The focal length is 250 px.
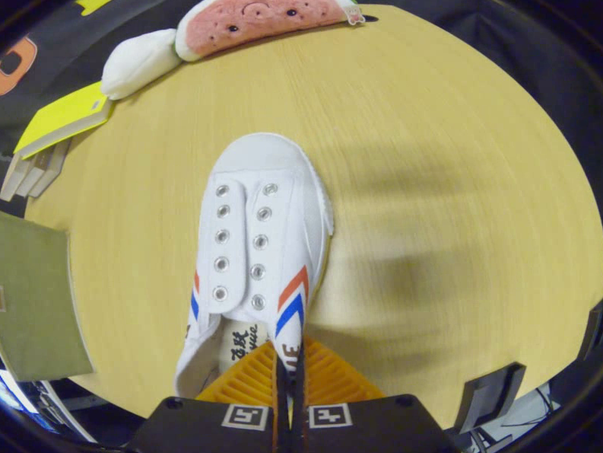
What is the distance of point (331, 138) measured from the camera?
194mm

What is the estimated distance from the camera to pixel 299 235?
0.131 metres

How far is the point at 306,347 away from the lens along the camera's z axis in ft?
0.397

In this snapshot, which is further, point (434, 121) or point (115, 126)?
point (115, 126)

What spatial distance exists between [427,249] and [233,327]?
13.8cm

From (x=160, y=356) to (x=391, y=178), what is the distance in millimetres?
270

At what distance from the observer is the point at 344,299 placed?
153 mm

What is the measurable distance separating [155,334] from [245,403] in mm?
162

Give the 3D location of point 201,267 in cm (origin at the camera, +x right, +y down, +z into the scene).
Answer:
(-5.7, 2.7, 13.1)

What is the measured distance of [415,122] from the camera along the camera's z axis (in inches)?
7.13

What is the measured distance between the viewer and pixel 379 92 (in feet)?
0.660

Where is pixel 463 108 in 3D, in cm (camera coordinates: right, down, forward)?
(16.3, -13.8, 17.5)

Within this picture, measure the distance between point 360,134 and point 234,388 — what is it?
0.216 metres

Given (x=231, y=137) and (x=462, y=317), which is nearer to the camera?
(x=462, y=317)

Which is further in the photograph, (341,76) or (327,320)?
(341,76)

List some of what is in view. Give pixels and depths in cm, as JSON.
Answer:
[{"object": "wooden table", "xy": [443, 149], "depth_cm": 16.8}, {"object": "white shoe", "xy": [258, 248], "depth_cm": 13.2}]

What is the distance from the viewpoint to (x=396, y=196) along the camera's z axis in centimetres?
16.6

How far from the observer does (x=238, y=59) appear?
27.7 cm
